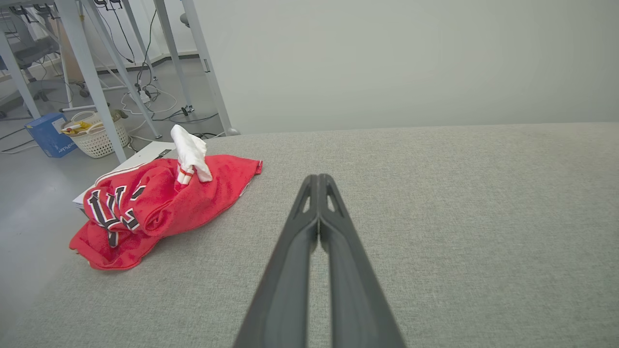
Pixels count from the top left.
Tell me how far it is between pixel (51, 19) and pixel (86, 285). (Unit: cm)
251.2 cm
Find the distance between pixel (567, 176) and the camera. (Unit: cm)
29.6 cm
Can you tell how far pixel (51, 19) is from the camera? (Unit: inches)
64.3 in
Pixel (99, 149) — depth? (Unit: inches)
43.9 in
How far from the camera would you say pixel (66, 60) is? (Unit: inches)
72.0 in
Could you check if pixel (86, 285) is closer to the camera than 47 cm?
yes
